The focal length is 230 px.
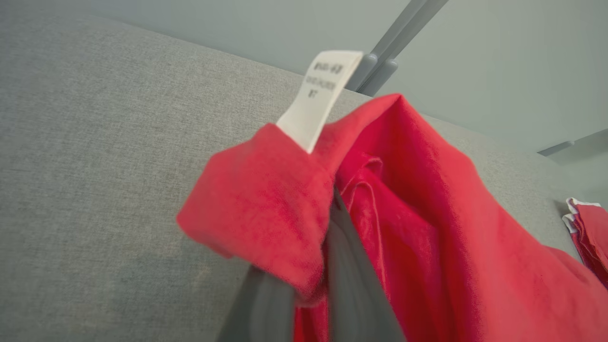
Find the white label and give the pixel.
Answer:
(320, 95)

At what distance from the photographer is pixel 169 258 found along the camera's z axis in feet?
0.456

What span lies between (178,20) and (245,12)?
0.133 meters

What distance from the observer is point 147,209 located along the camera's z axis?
14.5 cm

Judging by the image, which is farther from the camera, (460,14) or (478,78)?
(478,78)

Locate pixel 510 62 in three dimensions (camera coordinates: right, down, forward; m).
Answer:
(0.525, -0.256, 0.564)

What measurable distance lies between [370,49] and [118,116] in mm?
527

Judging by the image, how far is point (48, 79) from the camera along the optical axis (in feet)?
0.519

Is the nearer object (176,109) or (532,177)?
(176,109)

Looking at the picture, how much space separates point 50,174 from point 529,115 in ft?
3.668

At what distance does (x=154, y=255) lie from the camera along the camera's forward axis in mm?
137

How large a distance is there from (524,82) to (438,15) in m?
0.382

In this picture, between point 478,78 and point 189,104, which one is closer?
point 189,104

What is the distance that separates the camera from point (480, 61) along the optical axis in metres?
0.564

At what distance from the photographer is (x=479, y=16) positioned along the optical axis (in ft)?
1.519

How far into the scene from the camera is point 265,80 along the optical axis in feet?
0.779

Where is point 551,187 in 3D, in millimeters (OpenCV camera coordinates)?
(427, 42, 378)

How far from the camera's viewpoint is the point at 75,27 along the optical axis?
188 mm
